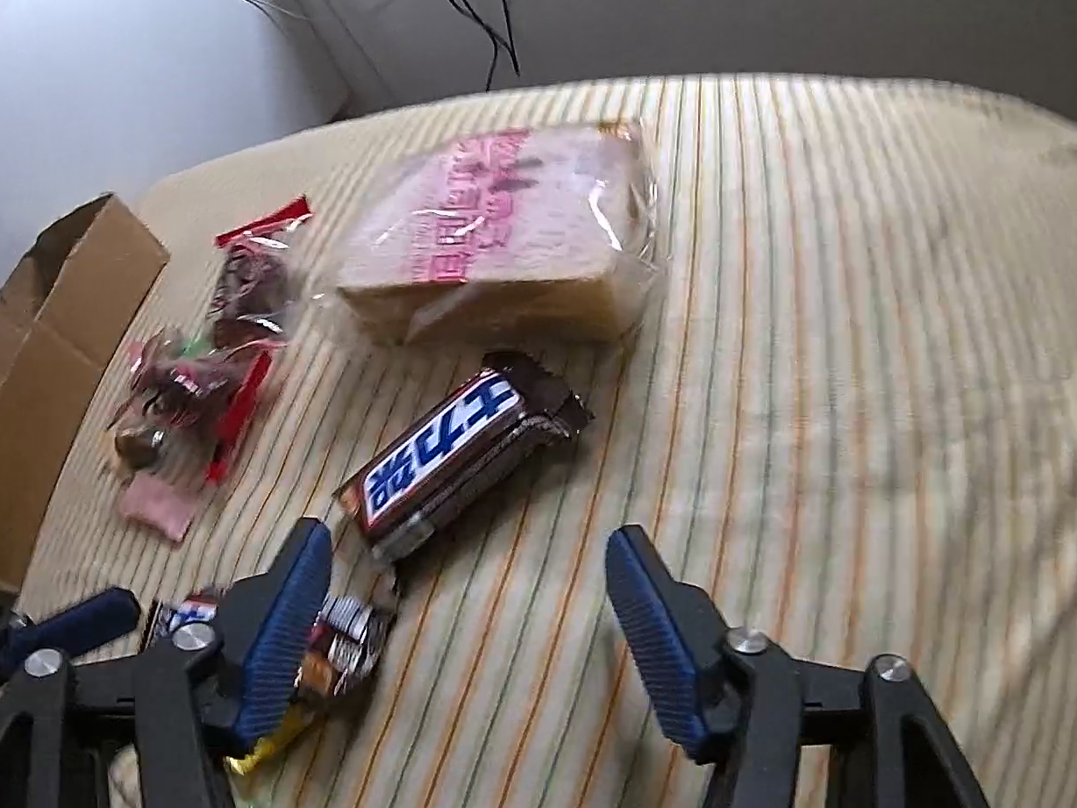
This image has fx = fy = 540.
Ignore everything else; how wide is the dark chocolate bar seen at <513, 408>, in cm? 2.7
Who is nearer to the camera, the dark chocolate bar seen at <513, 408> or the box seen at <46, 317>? dark chocolate bar
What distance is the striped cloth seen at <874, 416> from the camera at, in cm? 11.5
